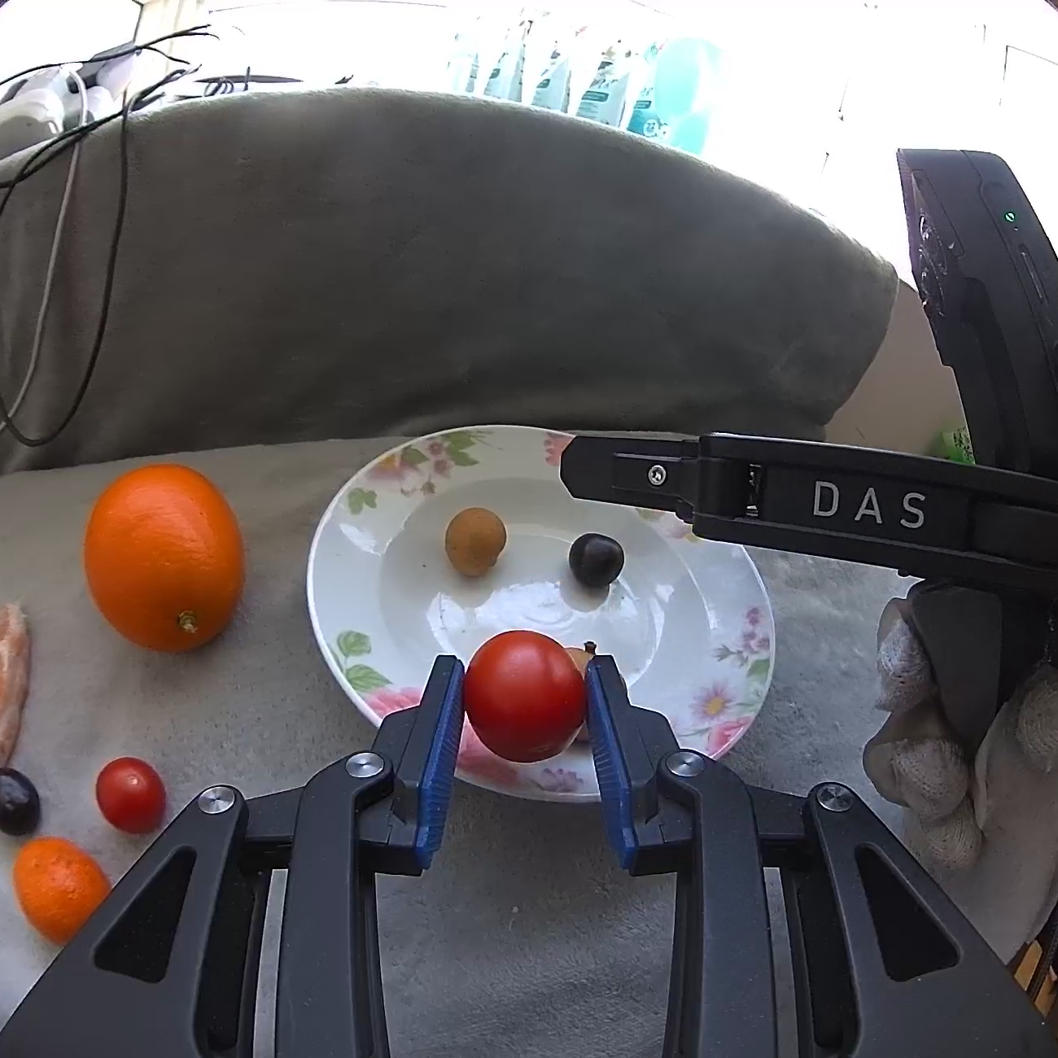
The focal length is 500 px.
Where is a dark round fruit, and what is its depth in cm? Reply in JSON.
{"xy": [596, 556], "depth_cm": 20.6}
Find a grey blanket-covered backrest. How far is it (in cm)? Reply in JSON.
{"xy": [342, 262], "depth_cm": 21.1}
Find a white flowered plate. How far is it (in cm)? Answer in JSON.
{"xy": [686, 626], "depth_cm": 19.7}
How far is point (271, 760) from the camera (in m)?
0.135
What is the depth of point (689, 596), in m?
0.206
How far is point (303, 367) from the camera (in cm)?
24.5
